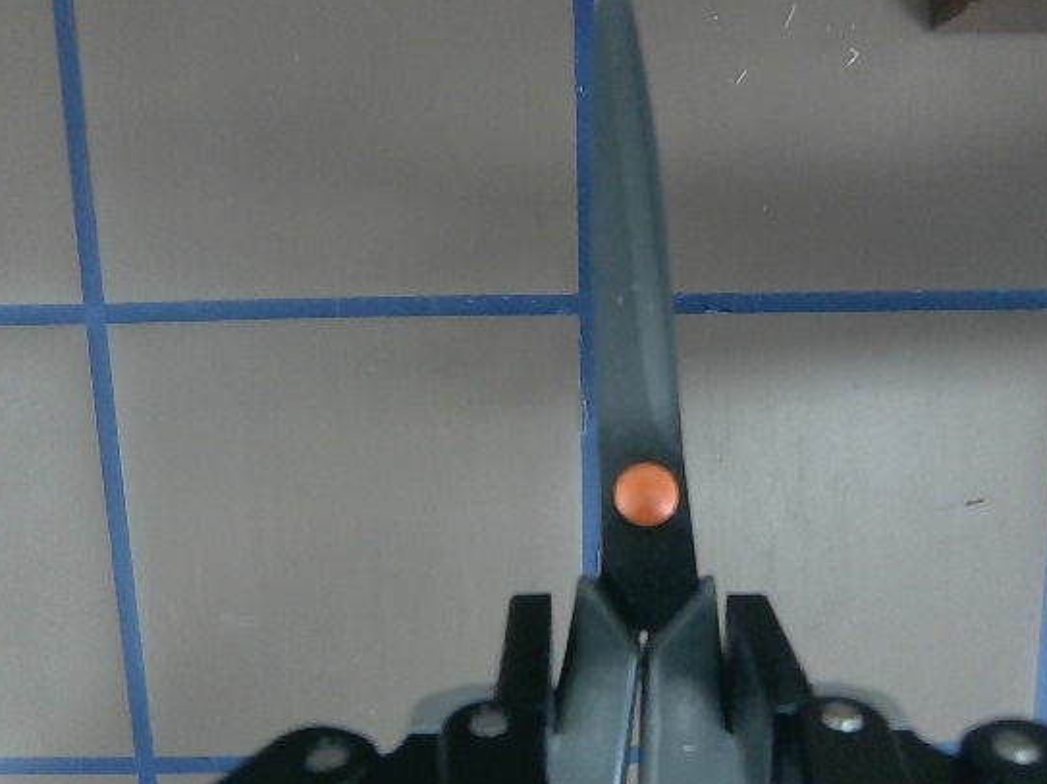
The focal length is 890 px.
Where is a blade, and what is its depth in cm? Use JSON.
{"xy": [646, 561], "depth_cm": 13.9}
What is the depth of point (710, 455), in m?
0.448
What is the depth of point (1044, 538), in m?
0.456
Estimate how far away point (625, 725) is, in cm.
13.9
